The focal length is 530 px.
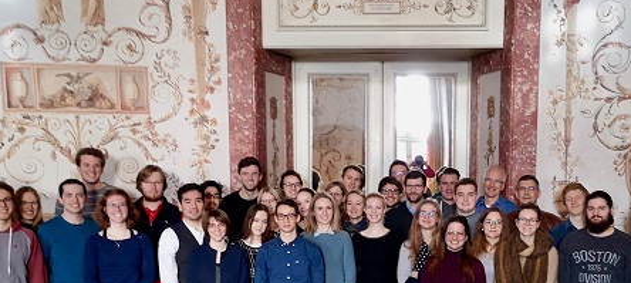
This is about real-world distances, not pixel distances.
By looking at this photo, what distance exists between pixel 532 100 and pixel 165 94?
3.26 m

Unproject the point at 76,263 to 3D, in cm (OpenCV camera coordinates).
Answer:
(-165, 86, 390)

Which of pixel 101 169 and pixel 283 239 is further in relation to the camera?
pixel 101 169

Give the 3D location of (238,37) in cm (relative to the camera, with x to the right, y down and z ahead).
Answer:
(-67, -92, 490)

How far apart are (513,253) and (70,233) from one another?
3059 mm

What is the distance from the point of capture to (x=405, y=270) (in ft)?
11.6

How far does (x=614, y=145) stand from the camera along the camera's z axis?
4403mm

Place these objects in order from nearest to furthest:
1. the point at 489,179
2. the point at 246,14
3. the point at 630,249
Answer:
the point at 630,249 < the point at 489,179 < the point at 246,14

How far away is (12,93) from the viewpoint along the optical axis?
4.96 meters

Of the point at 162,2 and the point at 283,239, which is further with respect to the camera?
the point at 162,2

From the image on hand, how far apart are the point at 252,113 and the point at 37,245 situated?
1.94m

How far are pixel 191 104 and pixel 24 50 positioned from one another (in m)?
1.44

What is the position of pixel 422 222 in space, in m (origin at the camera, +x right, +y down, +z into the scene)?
(0.73, 0.55, 3.49)

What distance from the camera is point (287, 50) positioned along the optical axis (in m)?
5.18

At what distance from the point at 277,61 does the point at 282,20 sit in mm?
494

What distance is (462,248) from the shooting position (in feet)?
11.0

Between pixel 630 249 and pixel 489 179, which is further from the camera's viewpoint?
pixel 489 179

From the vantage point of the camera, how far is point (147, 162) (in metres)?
4.96

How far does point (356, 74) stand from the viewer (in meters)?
5.68

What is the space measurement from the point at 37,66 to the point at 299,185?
2.52 metres

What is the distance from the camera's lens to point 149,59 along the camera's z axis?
4934 millimetres

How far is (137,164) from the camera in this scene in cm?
497

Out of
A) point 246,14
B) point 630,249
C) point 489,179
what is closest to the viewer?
point 630,249
